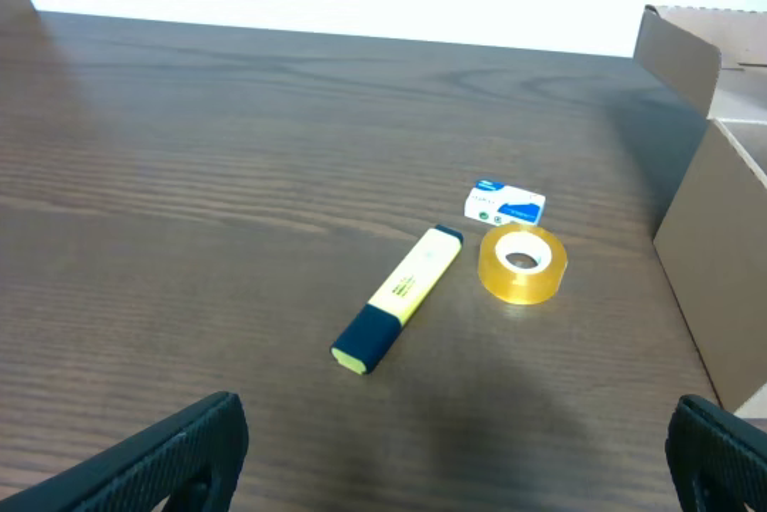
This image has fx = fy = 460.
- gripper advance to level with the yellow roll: 174 mm
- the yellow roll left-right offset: Right 39 mm
